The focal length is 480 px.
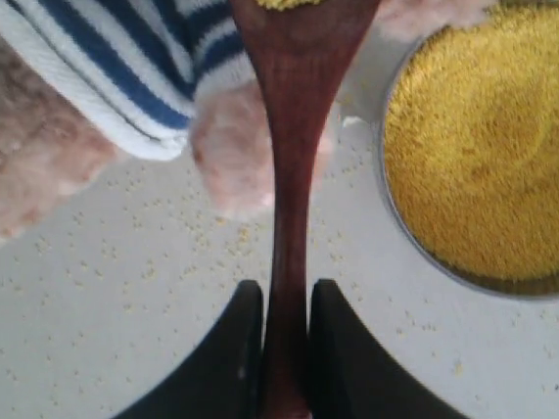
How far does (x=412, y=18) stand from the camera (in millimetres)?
176

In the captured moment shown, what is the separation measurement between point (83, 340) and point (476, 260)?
0.23 metres

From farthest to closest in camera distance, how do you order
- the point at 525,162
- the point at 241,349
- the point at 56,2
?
the point at 525,162, the point at 56,2, the point at 241,349

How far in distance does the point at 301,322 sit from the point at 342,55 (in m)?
0.06

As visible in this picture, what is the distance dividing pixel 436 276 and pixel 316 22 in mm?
223

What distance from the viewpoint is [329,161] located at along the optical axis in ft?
0.94

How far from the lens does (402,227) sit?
0.727 ft

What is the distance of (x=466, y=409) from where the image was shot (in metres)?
0.29

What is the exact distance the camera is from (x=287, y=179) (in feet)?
0.33

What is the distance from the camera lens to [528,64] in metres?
0.23

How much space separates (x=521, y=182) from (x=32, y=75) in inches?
8.79

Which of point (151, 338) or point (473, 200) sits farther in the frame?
point (151, 338)

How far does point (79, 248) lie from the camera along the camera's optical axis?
29.2cm

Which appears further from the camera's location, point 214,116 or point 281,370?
point 214,116

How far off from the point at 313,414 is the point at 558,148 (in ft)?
0.67

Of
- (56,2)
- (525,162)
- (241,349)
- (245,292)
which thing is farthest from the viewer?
(525,162)

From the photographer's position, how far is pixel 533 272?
9.55 inches

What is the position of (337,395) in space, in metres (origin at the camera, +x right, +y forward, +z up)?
(0.010, 0.081, -0.031)

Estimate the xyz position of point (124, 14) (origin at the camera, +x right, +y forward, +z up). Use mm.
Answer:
(-53, 164, 67)

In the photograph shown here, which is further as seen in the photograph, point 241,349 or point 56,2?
point 56,2

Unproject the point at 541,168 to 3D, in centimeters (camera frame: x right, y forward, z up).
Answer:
(13.2, 24.2, 2.1)

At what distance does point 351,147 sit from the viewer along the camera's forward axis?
28.5 centimetres
